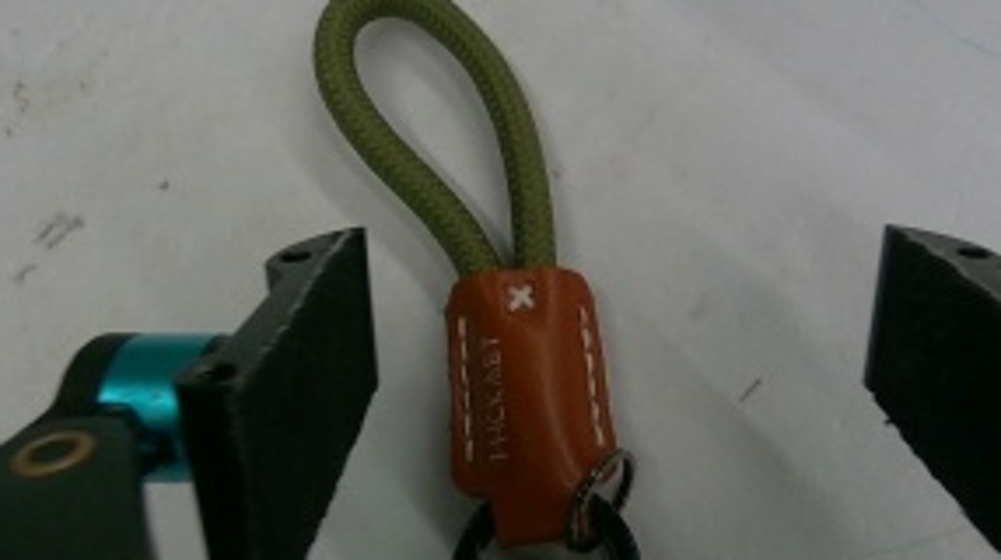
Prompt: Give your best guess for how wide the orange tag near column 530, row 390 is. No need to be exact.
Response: It measures about 2 cm.

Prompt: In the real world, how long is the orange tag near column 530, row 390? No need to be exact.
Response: Approximately 4 cm.

